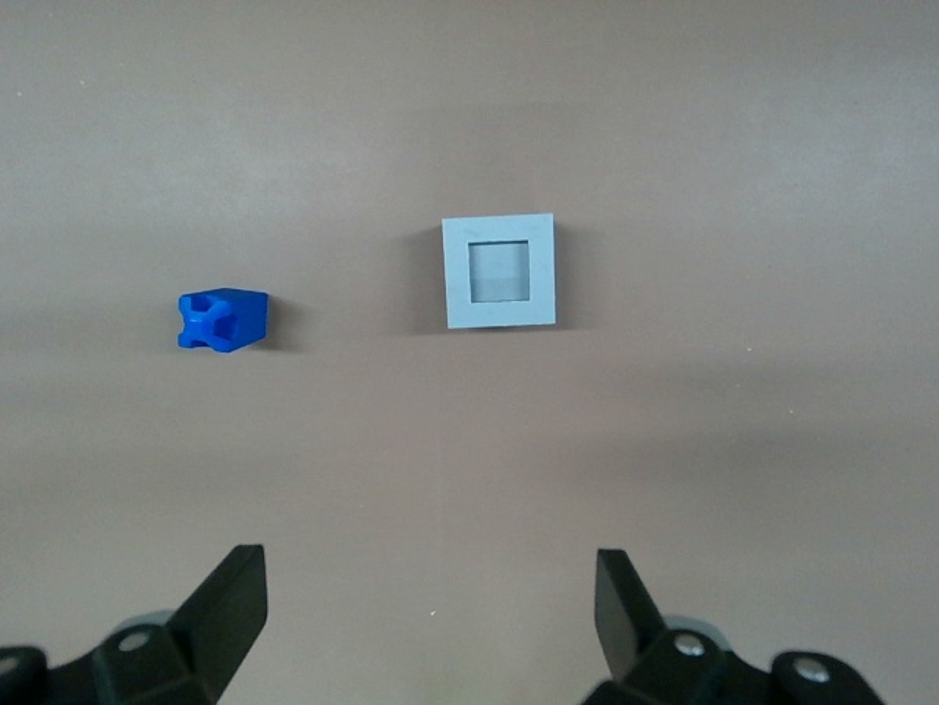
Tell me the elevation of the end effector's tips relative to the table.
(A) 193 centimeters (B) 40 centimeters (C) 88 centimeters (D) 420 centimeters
B
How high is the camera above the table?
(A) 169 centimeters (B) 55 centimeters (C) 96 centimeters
B
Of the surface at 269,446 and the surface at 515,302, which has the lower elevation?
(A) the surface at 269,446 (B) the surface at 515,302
A
